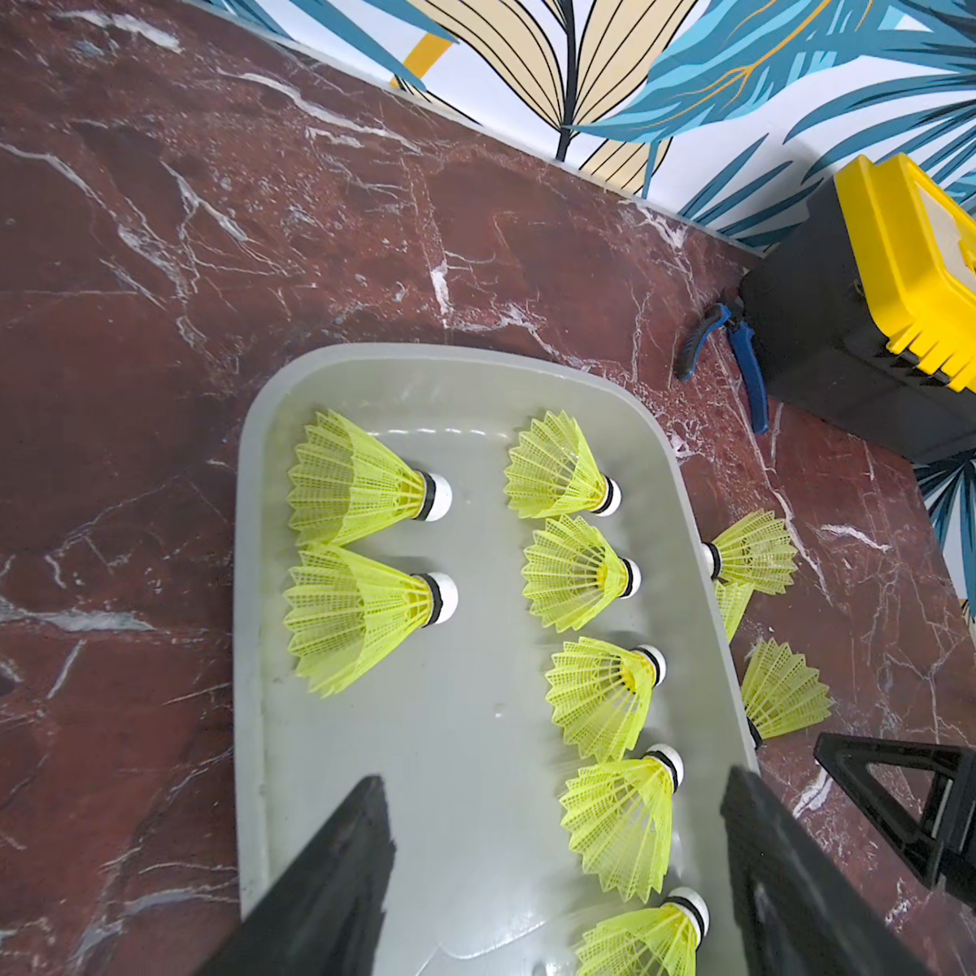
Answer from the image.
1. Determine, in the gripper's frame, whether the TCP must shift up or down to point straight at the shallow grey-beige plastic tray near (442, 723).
Down
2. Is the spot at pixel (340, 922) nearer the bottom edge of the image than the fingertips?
Yes
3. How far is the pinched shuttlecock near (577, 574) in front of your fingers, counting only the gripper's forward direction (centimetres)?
21.5 centimetres
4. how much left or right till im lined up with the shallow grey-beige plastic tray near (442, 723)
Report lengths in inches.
Left by 2.4 inches
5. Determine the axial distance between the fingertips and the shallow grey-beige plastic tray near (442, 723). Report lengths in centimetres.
14.2 centimetres
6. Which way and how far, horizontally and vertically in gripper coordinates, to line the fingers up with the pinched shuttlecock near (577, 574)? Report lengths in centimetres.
Right by 1.3 centimetres and down by 10.9 centimetres
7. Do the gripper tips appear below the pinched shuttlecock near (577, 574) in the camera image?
Yes
